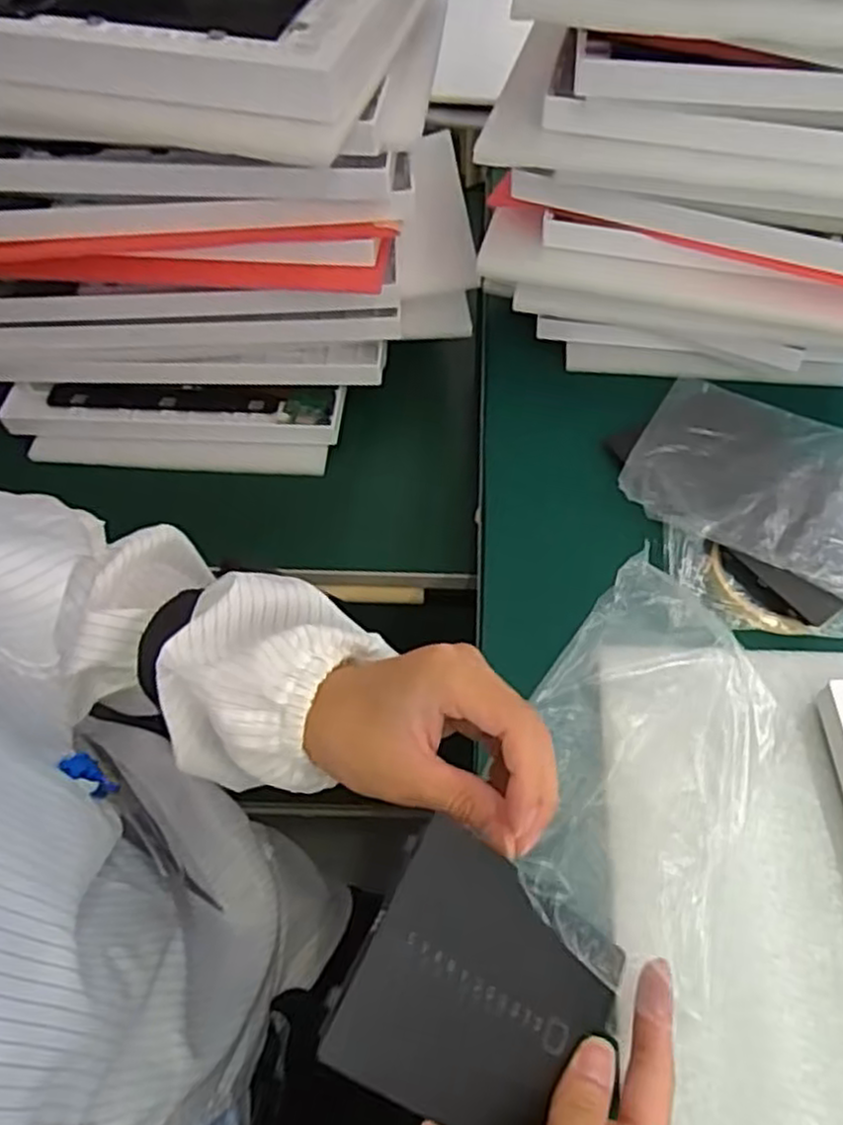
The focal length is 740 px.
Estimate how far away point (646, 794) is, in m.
0.327
